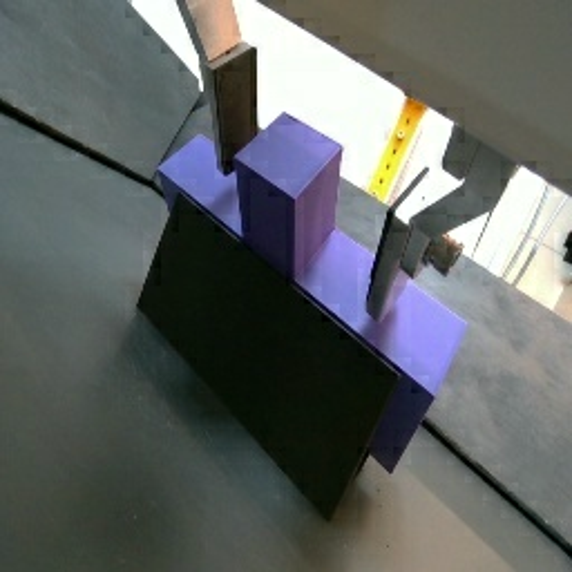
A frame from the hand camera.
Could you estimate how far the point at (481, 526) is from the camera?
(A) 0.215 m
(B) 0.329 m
A
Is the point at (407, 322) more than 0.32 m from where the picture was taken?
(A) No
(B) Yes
A
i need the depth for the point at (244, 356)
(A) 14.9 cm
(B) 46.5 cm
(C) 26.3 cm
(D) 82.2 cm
A
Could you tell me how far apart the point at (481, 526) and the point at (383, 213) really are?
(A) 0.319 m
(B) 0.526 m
A
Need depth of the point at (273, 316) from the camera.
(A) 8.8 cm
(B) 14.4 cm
B
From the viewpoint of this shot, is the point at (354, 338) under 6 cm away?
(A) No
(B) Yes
A
